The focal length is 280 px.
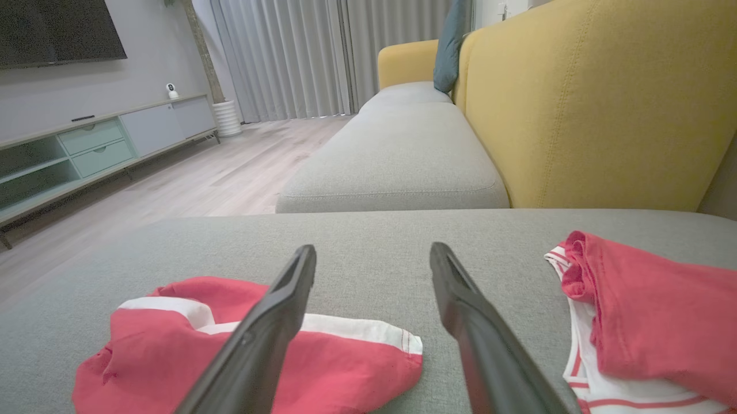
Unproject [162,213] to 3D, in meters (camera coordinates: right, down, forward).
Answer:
(-1.152, -0.094, 1.559)

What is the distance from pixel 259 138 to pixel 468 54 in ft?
7.502

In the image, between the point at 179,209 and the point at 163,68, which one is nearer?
the point at 179,209

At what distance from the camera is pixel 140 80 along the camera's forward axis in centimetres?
247.4

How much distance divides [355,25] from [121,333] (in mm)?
3855

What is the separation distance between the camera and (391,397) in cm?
19.3

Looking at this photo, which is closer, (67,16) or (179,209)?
(179,209)

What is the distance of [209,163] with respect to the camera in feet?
7.692

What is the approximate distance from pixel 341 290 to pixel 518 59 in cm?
64.1

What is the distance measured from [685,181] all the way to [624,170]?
112mm

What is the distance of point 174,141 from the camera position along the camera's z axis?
245.2 cm

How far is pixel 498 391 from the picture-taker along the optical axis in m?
0.058

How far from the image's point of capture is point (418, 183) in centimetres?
63.2

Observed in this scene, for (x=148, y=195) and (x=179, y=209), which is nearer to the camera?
(x=179, y=209)

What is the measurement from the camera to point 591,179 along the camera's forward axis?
48.4 centimetres

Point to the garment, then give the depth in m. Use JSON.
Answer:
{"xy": [177, 356], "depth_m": 0.189}

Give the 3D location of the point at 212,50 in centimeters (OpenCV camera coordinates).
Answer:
(-187.9, -216.7, 332.7)

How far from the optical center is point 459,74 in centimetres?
154.2
